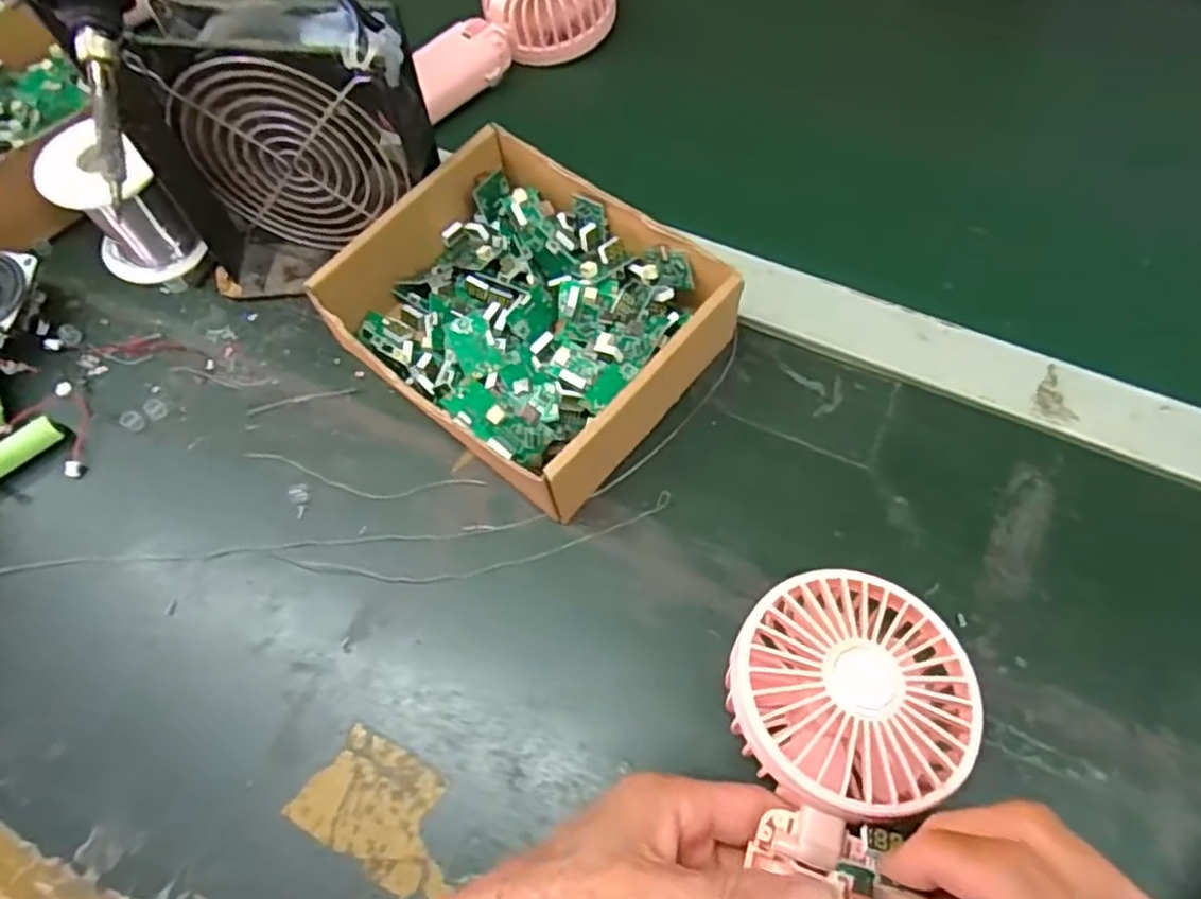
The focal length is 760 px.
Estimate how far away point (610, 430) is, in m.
0.351
